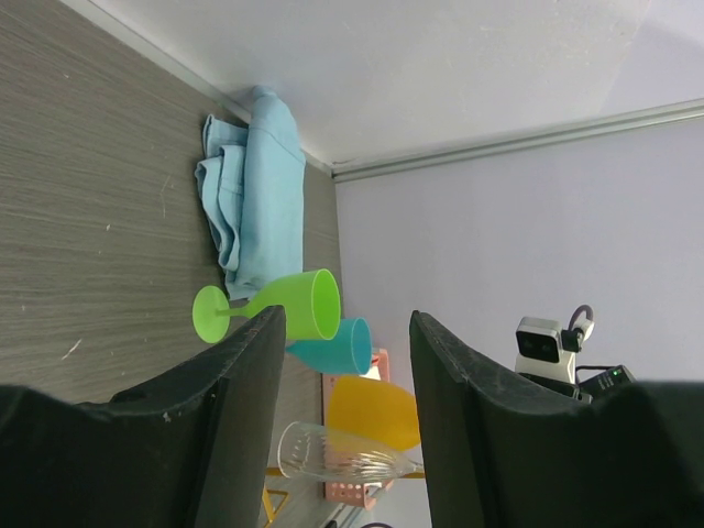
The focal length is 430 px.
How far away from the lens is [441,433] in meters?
0.096

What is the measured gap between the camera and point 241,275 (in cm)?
59.2

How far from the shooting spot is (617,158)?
35.05 inches

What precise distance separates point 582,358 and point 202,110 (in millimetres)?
847

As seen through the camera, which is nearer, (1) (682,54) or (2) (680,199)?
(1) (682,54)

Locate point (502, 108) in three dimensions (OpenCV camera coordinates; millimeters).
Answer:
(282, -297, 808)

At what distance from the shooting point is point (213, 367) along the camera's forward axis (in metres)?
0.089

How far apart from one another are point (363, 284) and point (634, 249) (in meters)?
0.583

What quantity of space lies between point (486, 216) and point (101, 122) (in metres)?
0.779

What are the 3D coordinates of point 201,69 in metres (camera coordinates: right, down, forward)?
(-0.210, -0.274, 0.598)

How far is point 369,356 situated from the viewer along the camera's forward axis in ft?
2.095

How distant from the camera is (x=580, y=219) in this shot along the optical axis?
908 millimetres

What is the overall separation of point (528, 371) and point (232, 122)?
0.537 m

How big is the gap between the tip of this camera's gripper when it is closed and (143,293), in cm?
38.7

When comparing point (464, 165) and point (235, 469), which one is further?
point (464, 165)

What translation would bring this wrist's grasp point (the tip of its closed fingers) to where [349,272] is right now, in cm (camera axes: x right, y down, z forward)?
(-0.5, -0.1, 92.4)

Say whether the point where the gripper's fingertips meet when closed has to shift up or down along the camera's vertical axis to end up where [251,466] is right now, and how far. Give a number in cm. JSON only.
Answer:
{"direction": "down", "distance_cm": 3.0}

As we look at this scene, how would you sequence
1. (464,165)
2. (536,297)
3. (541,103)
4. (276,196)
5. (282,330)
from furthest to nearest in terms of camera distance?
(464,165), (536,297), (541,103), (276,196), (282,330)

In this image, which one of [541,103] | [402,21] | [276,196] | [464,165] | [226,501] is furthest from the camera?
[464,165]

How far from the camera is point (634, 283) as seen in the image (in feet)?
2.835

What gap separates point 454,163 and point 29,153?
83.8cm

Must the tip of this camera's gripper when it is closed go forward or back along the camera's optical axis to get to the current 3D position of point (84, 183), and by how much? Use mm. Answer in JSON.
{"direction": "forward", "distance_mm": 260}

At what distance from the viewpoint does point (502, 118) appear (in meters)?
0.854

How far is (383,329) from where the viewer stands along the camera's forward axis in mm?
1032

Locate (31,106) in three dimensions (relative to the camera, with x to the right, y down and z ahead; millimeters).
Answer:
(-279, -139, 370)

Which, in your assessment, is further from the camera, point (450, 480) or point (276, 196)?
point (276, 196)

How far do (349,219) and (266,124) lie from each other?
1.572 ft
